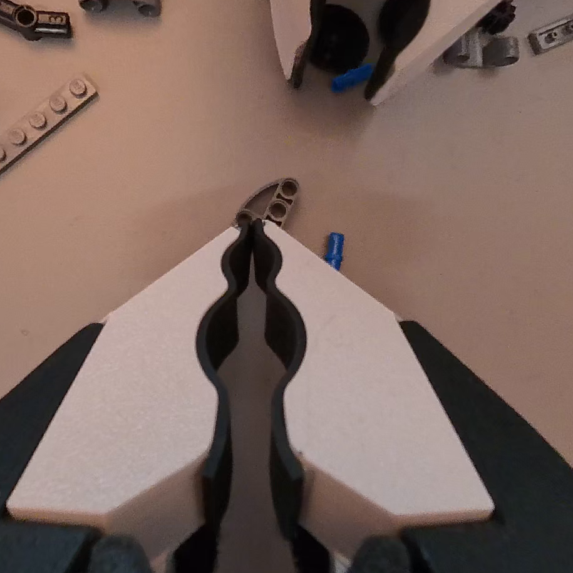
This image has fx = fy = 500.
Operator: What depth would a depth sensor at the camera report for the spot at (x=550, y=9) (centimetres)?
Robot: About 19.4 cm.
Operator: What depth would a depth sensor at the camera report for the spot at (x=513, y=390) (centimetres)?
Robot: About 18.5 cm.
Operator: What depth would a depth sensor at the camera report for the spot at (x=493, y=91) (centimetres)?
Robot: About 18.8 cm.
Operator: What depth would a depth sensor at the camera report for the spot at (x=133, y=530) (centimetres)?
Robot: About 6.4 cm.
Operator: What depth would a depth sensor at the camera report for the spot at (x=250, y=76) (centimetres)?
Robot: About 17.0 cm.
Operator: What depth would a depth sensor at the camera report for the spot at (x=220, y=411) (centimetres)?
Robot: About 7.7 cm.
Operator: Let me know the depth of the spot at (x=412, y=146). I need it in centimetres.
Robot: Maybe 18.1 cm.
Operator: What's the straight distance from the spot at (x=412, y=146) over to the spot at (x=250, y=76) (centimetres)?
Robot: Straight line: 6.2 cm.
